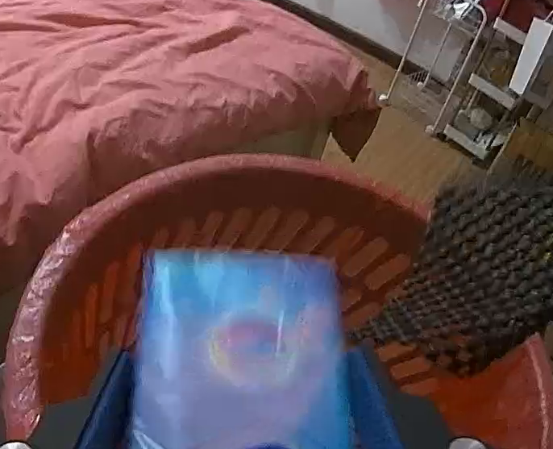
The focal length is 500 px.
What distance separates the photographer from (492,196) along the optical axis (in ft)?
0.508

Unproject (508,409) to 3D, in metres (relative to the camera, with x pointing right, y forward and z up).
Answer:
(0.134, 0.249, -0.104)

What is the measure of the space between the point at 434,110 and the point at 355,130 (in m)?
0.883

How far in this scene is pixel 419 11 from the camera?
2140mm

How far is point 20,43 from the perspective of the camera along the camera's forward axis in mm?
829

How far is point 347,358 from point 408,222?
212 millimetres

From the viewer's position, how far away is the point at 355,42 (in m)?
2.419

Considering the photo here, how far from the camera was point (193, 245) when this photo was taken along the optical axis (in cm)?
31.2

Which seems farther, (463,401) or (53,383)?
(463,401)

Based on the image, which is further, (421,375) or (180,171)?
(421,375)

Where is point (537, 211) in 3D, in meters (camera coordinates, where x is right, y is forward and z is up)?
(0.083, 0.142, 0.004)

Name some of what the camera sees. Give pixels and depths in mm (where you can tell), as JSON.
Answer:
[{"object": "mesh", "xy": [488, 272]}, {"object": "bed", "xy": [4, 71], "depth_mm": 743}, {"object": "blue tissue pack", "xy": [238, 417], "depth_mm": 99}, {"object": "red basket", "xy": [230, 176], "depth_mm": 292}]

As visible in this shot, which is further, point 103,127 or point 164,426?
point 103,127

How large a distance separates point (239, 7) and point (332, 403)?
3.822ft

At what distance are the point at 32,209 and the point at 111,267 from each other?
0.377 metres

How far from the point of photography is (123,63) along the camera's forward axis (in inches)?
32.29

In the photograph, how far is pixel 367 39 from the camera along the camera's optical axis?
7.850ft

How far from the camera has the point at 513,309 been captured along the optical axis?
0.138m
